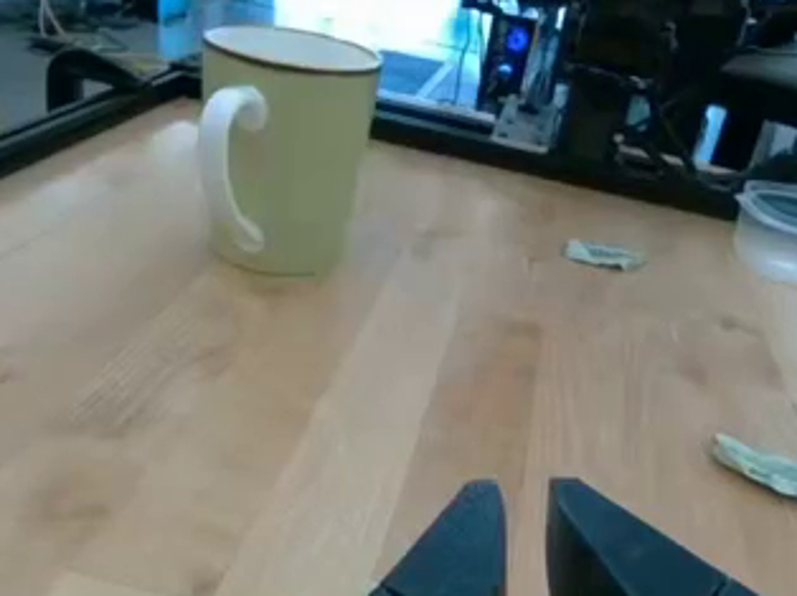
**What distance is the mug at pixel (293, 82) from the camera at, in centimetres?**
40.0 centimetres

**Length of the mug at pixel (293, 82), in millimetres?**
135 millimetres

